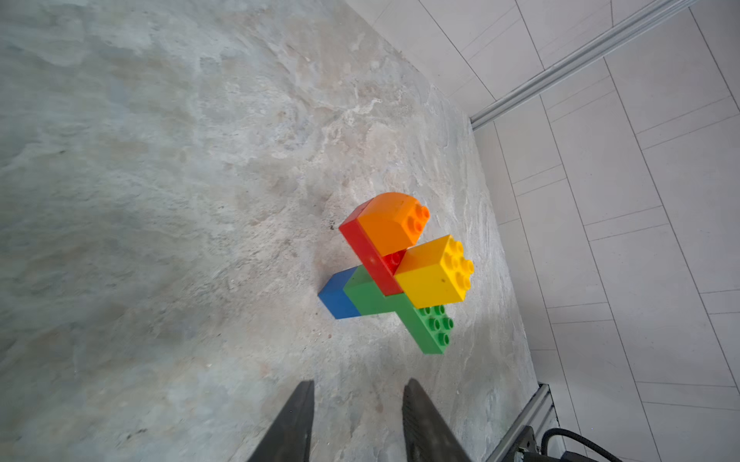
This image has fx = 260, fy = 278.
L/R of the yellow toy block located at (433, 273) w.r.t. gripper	right
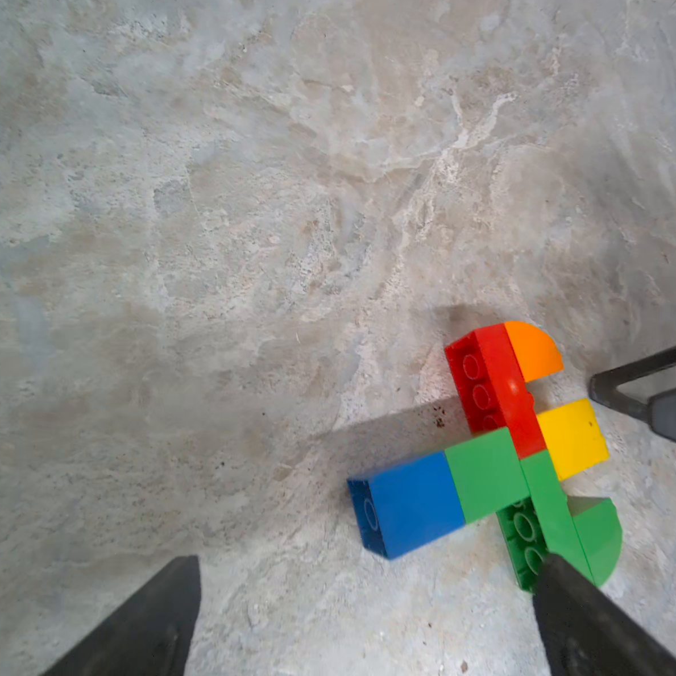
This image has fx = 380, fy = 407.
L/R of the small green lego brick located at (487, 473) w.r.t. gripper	right
